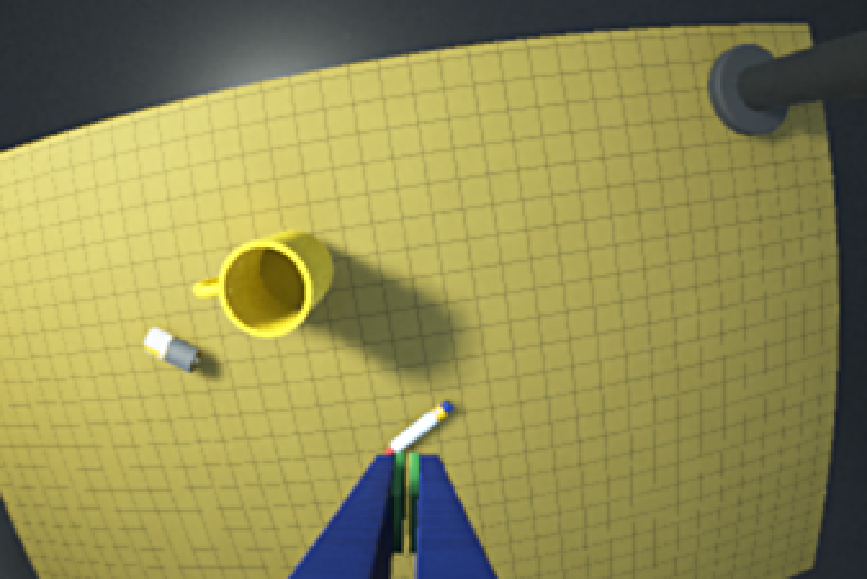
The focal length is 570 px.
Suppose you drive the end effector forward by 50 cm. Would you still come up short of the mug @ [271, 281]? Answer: no
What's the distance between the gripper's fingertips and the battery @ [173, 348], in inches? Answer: 17.2
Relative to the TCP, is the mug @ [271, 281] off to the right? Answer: no
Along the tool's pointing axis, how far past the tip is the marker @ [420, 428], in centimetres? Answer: 38.0
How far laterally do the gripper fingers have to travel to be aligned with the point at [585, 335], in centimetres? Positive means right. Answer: 14.8
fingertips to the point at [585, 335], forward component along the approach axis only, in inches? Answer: 15.4
